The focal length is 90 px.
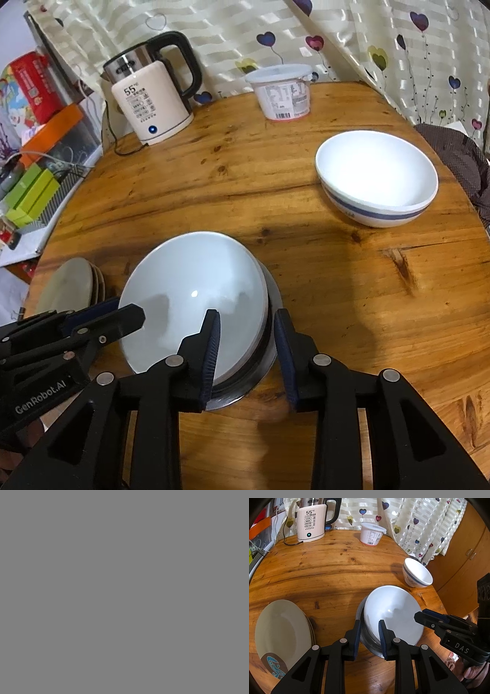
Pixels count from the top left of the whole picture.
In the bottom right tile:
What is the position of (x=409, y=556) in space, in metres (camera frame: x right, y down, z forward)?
(0.222, -0.229, 0.430)

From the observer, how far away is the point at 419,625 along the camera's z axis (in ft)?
0.487

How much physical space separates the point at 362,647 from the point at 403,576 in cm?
26.1

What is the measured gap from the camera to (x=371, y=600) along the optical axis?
0.476ft

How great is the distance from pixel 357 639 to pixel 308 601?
149mm

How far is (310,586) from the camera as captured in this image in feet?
0.622

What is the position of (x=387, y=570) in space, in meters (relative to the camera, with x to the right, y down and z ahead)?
(0.061, -0.096, 0.294)

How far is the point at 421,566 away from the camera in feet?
0.908

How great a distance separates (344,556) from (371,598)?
21.4 cm

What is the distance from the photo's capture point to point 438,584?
2.629 ft

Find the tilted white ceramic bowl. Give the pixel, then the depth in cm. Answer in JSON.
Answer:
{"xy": [391, 617], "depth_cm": 16.8}

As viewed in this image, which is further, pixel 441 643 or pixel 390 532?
pixel 390 532

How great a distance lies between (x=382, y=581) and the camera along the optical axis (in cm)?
25.9

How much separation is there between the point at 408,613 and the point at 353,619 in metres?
0.109

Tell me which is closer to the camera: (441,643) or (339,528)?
(441,643)

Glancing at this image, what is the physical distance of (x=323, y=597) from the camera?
18.6cm

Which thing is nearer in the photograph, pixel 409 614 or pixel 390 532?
pixel 409 614

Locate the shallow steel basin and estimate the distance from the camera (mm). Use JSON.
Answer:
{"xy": [369, 643], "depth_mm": 121}

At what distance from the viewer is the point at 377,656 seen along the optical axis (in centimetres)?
15.1
